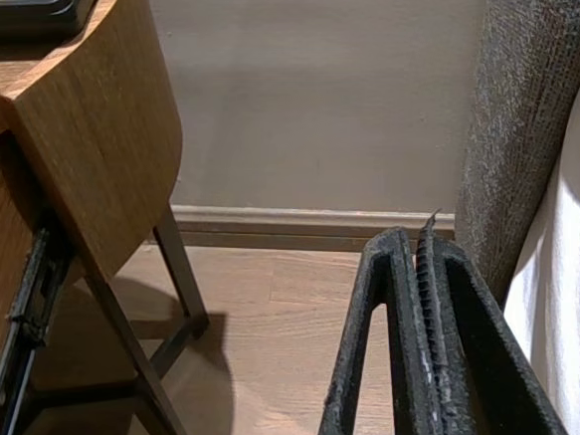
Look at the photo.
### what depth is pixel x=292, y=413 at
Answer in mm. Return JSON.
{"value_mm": 879}

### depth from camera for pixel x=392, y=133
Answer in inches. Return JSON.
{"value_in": 32.2}

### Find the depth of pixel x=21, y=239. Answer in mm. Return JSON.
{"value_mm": 386}

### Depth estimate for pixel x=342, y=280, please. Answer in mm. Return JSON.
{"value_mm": 1035}

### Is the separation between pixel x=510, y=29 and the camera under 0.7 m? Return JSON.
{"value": true}

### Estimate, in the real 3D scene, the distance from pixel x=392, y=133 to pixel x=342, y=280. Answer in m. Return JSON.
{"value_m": 0.304}

